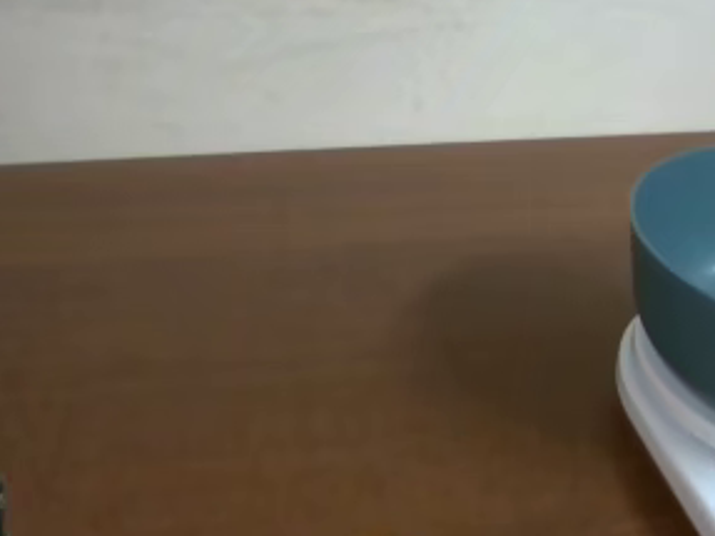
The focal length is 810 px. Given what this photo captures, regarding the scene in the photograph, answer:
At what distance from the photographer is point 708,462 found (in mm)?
309

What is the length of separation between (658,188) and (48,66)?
0.432 metres

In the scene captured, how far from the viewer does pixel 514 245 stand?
0.501 metres

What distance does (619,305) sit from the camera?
1.453 feet

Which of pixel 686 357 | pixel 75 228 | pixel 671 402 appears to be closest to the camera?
pixel 686 357

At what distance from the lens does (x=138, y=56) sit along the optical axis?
580mm

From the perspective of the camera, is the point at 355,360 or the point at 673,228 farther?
the point at 355,360

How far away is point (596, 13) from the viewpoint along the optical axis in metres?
0.599

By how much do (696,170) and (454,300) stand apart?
0.482 ft

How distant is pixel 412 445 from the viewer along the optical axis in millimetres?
353

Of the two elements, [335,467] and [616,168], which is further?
[616,168]

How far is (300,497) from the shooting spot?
32.8cm

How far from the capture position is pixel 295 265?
1.582ft

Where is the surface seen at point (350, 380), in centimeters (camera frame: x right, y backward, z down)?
(-0.3, -39.0, 5.3)

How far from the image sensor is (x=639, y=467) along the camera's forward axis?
1.114 feet

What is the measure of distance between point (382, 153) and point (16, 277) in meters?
0.278

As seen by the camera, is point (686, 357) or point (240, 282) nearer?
point (686, 357)

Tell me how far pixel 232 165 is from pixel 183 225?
0.314 ft

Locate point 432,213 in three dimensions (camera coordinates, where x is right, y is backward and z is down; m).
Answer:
(0.050, -0.538, -0.037)

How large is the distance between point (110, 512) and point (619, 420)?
0.220m

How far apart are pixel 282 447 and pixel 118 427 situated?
7.4 cm

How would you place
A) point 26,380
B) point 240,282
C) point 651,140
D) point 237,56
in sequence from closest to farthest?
point 26,380
point 240,282
point 237,56
point 651,140

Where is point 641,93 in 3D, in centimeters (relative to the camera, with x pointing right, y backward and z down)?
(22.9, -63.7, -14.1)
